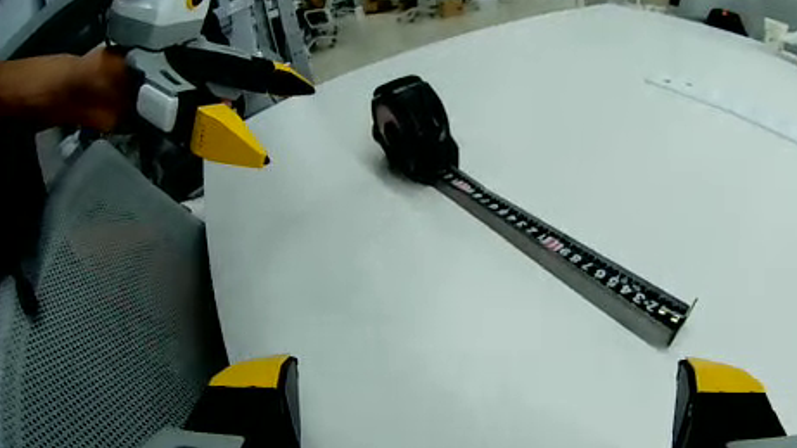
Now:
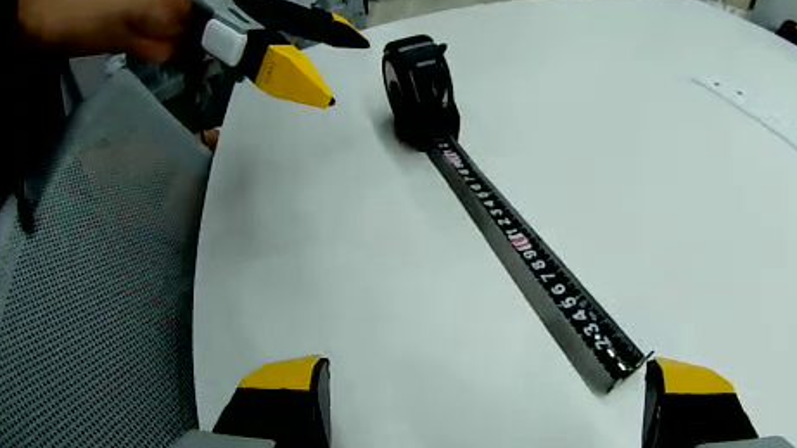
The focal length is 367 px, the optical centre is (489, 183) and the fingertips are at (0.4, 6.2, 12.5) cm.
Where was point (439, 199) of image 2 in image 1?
[461, 224]
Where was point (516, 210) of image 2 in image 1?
[537, 218]
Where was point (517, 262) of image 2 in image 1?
[557, 262]
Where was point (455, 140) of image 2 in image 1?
[458, 169]
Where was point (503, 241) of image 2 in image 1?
[538, 247]
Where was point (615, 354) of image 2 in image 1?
[665, 311]
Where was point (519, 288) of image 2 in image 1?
[564, 283]
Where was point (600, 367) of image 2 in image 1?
[656, 325]
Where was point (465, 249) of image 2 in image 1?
[501, 264]
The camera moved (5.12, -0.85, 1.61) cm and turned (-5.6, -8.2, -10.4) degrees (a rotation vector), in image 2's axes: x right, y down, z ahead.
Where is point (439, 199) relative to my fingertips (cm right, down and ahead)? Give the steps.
Same point in image 1: (461, 224)
Lens distortion: small
With the camera's turn undone = (461, 224) rotated by (5.6, 8.2, 10.4) degrees = (510, 187)
Disparity in x = 510 - 439 = 71 px
Pixels from centre = 510 - 489 = 21 px
Depth = (focal length * move right - pixels from centre * move ahead) / disparity = (367 * 5.12 - 21 * 1.61) / 71 = (1879.04 - 33.81) / 71 = 1845.23 / 71 = 26.0 cm
Right of the camera = (x - centre x) * depth / focal length = (439 - 489) * 26.0 / 367 = -3.5 cm
Down from the camera = (y - centre y) * depth / focal length = (199 - 183) * 26.0 / 367 = 1.1 cm
From the fingertips = (right, down, depth) - fingertips = (-3.5, 1.1, 26.0) - (0.4, 6.2, 12.5) = (-3.9, -5.1, 13.5) cm
Is that point where the fingertips would close? no
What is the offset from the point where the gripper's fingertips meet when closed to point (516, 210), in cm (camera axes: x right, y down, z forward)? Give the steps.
Same point in image 1: (537, 218)
Lens distortion: small
With the camera's turn undone = (537, 218) rotated by (5.6, 8.2, 10.4) degrees = (587, 196)
Disparity in x = 587 - 516 = 71 px
Pixels from centre = 587 - 489 = 98 px
Depth = (focal length * move right - pixels from centre * move ahead) / disparity = (367 * 5.12 - 98 * 1.61) / 71 = (1879.04 - 157.78) / 71 = 1721.26 / 71 = 24.2 cm
Right of the camera = (x - centre x) * depth / focal length = (516 - 489) * 24.2 / 367 = 1.8 cm
Down from the camera = (y - centre y) * depth / focal length = (210 - 183) * 24.2 / 367 = 1.8 cm
From the fingertips = (right, down, depth) - fingertips = (1.8, 1.8, 24.2) - (0.4, 6.2, 12.5) = (1.4, -4.4, 11.7) cm
Is that point where the fingertips would close? no
